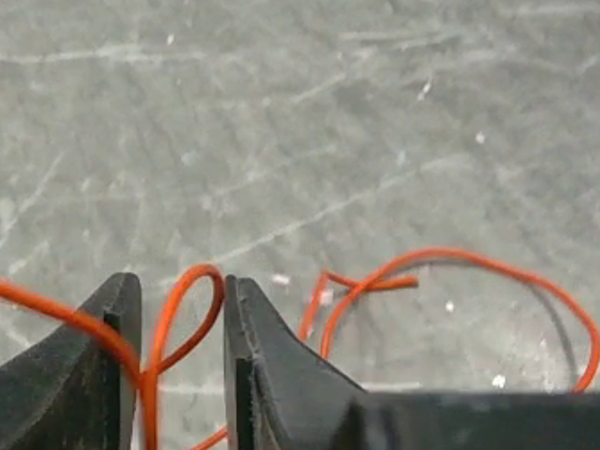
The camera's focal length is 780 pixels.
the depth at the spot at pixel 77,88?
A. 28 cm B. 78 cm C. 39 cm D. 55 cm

A. 28 cm

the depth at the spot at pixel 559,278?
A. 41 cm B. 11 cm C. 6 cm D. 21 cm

D. 21 cm

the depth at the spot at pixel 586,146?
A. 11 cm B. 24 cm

B. 24 cm

